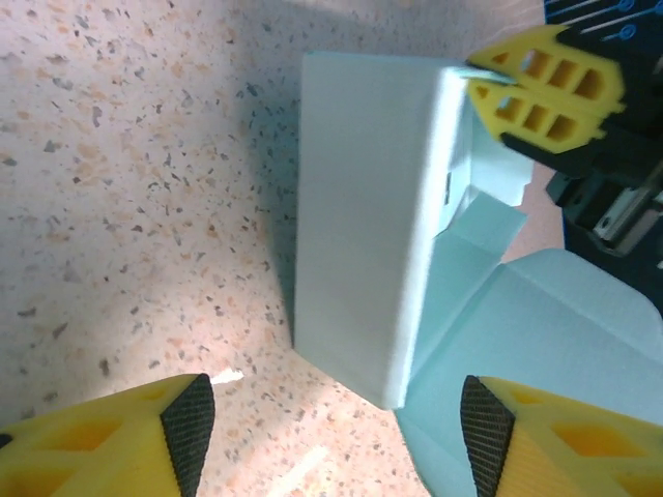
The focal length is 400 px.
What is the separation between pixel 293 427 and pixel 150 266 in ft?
0.266

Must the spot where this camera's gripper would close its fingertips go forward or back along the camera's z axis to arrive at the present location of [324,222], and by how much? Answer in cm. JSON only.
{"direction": "forward", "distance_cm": 2.4}

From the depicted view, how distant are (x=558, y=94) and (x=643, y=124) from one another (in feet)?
0.111

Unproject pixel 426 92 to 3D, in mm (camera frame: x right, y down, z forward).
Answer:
(21, -34, 88)

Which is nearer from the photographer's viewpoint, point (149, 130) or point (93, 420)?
point (93, 420)

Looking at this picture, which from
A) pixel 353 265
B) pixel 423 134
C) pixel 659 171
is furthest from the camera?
pixel 659 171

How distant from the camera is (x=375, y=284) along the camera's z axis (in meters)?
0.113

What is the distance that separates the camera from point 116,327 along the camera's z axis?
0.101 m

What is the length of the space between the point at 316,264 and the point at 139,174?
56 mm

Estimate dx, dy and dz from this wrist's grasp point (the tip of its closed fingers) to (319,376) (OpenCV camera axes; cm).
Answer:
(-0.6, 1.7, 6.8)

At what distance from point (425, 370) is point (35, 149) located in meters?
0.136

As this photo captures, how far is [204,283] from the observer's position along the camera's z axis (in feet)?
0.398

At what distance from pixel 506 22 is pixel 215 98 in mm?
386

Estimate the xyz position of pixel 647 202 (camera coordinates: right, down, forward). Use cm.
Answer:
(13.7, -2.0, 17.3)

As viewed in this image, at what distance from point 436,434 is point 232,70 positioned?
13.6 centimetres

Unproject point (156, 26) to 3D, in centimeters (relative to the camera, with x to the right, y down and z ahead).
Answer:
(-4.9, -6.2, 11.2)

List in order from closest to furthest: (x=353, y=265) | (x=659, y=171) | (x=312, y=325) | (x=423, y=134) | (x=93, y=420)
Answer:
1. (x=93, y=420)
2. (x=423, y=134)
3. (x=353, y=265)
4. (x=312, y=325)
5. (x=659, y=171)

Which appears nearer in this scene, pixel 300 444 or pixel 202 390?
pixel 202 390

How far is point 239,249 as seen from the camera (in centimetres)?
13.2

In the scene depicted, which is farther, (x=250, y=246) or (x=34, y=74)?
(x=250, y=246)

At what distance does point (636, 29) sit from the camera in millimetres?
554

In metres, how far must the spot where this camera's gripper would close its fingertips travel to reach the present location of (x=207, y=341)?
0.048

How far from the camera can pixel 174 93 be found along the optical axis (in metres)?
0.115

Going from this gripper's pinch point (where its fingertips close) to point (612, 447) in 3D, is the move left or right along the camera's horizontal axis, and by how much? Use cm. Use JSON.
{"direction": "right", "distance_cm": 4.4}

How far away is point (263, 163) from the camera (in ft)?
0.465

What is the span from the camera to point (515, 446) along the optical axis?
6.7 centimetres

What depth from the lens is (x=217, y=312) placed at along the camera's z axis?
0.125 metres
